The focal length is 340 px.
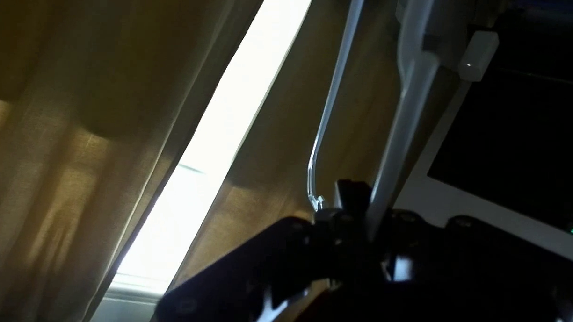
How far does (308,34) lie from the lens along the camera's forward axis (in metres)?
1.247

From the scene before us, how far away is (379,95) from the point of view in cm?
150.1

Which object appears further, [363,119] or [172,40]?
[363,119]

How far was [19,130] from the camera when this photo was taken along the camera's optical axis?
34.75 inches

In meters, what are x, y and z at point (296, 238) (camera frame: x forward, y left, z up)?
(0.112, -0.003, -0.025)

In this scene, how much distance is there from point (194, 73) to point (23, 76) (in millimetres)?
437

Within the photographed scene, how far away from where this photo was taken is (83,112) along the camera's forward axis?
3.245 ft

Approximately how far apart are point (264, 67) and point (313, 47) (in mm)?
198

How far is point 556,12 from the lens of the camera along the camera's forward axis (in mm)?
1412

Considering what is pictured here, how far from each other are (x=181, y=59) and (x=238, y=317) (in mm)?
1057

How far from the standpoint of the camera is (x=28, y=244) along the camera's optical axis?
100.5cm

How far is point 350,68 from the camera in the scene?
51.99 inches

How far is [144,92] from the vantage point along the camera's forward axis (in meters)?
1.042

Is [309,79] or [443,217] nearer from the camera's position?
[309,79]

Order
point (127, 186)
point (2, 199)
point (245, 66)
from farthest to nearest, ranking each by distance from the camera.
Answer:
point (245, 66), point (127, 186), point (2, 199)

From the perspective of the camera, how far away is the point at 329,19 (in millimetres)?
1270

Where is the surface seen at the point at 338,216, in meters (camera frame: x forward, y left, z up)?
(0.126, -0.019, -0.021)

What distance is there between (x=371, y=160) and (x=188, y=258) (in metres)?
0.848

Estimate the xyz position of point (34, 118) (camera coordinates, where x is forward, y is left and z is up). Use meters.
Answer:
(0.891, 0.649, 0.111)

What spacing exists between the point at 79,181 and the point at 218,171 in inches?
17.40

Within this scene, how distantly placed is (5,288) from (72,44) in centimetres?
72.3

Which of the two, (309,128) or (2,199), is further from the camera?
(309,128)

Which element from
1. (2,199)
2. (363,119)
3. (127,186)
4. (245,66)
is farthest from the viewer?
(363,119)
